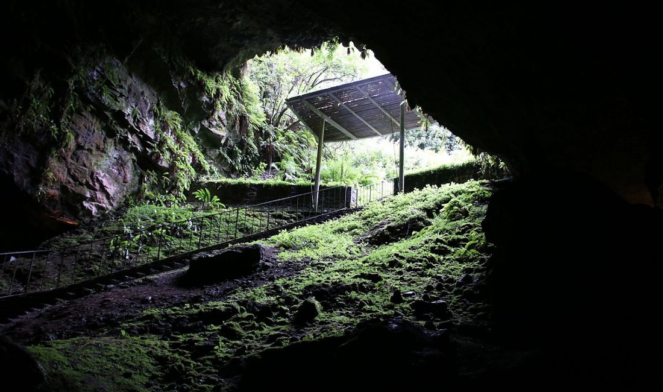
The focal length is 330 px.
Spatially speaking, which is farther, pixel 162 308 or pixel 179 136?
pixel 179 136

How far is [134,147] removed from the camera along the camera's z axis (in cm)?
1063

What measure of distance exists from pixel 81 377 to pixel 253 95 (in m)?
15.0

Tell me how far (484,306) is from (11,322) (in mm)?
7418

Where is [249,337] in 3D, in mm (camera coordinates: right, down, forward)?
(-1005, 1740, 4074)

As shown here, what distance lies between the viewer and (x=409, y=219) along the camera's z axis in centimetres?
777

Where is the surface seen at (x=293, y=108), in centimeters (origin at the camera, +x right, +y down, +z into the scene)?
(-152, -352, 1336)

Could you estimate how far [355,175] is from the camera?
1477 cm

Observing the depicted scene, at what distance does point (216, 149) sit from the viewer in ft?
47.9

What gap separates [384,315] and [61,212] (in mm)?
9313

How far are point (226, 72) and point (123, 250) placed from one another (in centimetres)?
807

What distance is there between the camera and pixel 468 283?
4.45 meters

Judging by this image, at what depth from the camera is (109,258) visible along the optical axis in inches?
330

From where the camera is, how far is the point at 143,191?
35.7 ft

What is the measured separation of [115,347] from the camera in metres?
3.68

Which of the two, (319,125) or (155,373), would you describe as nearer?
(155,373)

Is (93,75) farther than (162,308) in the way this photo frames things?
Yes

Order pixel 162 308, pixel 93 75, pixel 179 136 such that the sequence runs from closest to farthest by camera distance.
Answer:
pixel 162 308 < pixel 93 75 < pixel 179 136

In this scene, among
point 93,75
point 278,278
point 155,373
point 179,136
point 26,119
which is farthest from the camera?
point 179,136

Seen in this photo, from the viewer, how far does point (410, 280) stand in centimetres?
508

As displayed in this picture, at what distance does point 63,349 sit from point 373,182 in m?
13.0

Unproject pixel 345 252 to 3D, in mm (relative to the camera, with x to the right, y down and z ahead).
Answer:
(303, 1204, 7070)

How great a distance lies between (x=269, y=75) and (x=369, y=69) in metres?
6.46
